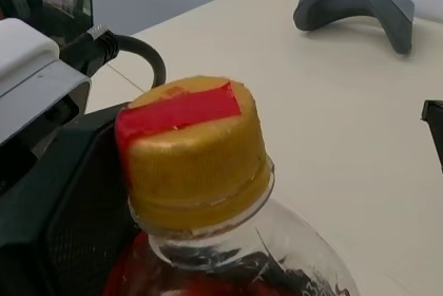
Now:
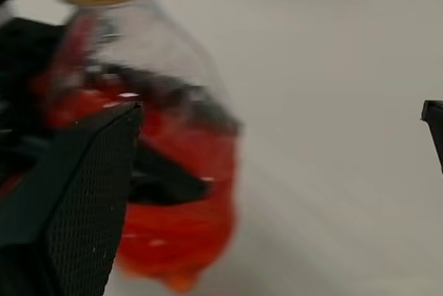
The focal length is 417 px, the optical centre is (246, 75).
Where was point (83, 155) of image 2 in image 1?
on the gripper
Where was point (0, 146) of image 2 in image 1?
out of view
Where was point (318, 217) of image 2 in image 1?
out of view
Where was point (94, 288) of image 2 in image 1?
on the gripper
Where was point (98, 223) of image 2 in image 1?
on the gripper
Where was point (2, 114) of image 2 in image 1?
out of view
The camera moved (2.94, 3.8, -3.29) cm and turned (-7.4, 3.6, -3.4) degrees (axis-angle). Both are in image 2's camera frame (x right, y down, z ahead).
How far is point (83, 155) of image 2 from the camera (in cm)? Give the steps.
In image 1: it moves with the camera, so can't triangulate
Estimated depth ≈ 7.0 cm
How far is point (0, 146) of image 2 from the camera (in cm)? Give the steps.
In image 1: out of view, so can't triangulate
Estimated depth ≈ 14.1 cm
